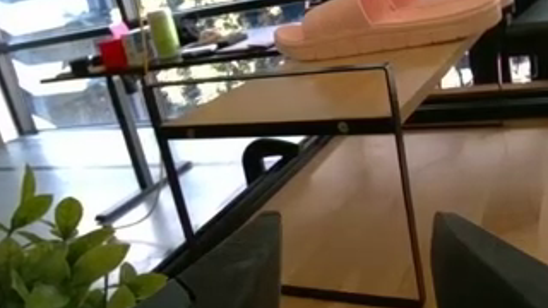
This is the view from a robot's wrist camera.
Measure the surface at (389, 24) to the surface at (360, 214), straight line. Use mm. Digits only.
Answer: 193
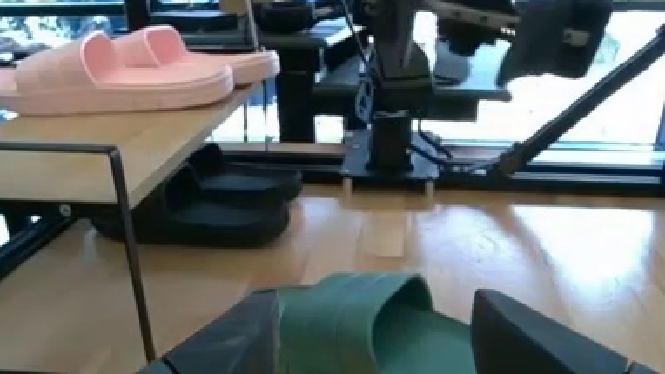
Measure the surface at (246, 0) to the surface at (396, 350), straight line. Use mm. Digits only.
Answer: 820
